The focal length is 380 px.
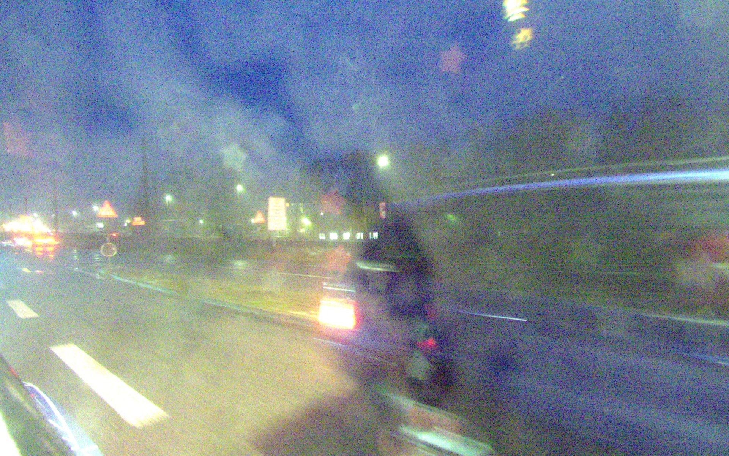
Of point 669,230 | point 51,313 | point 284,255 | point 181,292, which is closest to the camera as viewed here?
point 669,230

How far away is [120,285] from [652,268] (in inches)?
527

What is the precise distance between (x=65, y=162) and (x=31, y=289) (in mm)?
7508

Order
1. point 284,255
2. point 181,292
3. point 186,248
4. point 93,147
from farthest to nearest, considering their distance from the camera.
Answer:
point 186,248 > point 284,255 > point 93,147 > point 181,292

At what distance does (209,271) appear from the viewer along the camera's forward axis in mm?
16353

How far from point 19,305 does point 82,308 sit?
1786 millimetres

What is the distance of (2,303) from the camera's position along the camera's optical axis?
8.91m

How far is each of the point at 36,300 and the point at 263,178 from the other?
14.8 m

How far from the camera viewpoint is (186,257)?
88.4 feet

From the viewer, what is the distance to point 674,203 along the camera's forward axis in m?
1.45

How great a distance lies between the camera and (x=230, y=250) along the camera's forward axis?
89.2ft

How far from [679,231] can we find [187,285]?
1149 centimetres

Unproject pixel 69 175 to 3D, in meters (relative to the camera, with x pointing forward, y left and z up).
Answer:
(16.49, 12.61, 2.16)

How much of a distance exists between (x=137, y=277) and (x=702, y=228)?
15.5 metres

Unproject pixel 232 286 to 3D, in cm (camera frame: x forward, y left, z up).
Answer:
(1031, 342, -158)

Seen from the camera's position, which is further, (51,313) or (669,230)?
(51,313)

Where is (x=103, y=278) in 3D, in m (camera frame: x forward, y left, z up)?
(14.11, 9.52, -1.86)

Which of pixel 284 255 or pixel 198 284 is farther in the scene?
pixel 284 255

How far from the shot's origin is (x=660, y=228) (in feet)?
4.95

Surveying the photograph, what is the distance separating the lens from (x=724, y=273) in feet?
4.14

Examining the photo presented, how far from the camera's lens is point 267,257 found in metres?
22.3

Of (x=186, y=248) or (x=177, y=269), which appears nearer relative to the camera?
(x=177, y=269)

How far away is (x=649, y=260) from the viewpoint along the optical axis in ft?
4.79
